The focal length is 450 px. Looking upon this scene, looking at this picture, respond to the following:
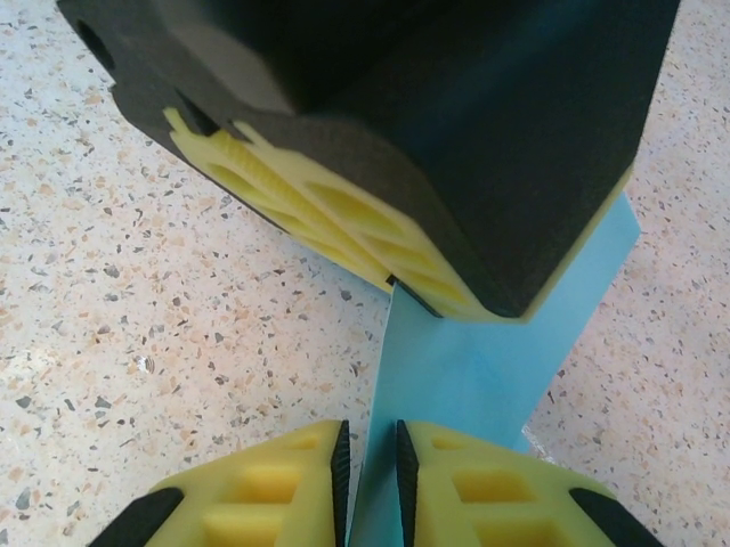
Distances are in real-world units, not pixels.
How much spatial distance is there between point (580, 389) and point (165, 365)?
0.447 ft

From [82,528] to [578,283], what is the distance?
170 millimetres

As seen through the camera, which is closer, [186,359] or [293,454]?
[293,454]

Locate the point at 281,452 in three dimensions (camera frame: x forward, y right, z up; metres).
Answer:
(0.074, -0.014, -0.029)

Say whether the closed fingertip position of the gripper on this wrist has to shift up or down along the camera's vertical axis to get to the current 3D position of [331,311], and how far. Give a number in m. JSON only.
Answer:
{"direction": "up", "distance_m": 0.024}

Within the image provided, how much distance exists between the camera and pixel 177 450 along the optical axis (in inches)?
4.60

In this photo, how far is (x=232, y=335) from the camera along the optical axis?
132 mm

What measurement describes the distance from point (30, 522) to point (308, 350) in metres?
0.078

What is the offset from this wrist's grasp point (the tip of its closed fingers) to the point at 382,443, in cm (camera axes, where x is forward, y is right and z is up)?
(1.0, 0.2, -0.4)

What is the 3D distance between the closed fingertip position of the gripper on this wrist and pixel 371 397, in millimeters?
43

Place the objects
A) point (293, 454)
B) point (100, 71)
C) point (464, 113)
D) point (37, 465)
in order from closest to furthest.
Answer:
point (464, 113), point (293, 454), point (37, 465), point (100, 71)

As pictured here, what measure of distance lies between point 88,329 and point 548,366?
14.4cm

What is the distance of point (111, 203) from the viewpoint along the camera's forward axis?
13.9 centimetres

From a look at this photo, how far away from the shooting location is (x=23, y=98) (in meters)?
0.145

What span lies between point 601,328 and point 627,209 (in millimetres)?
60

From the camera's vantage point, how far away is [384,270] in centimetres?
7.4

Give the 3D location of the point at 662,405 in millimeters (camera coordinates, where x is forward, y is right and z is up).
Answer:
(163, 109, -47)

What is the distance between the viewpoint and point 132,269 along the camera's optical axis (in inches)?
5.21

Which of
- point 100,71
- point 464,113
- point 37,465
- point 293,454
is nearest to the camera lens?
point 464,113

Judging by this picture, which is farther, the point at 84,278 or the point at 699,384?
the point at 699,384

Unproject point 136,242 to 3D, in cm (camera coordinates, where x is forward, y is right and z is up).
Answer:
(13.6, -7.0, 1.1)

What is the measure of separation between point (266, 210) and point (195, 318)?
2.62 inches

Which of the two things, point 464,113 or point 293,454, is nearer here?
point 464,113

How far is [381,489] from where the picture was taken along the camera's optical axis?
0.102 m

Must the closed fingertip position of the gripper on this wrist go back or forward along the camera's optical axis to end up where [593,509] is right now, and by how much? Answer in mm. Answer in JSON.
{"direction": "back", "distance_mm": 36}

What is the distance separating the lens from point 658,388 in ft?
0.544

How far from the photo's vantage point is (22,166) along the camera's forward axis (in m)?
0.136
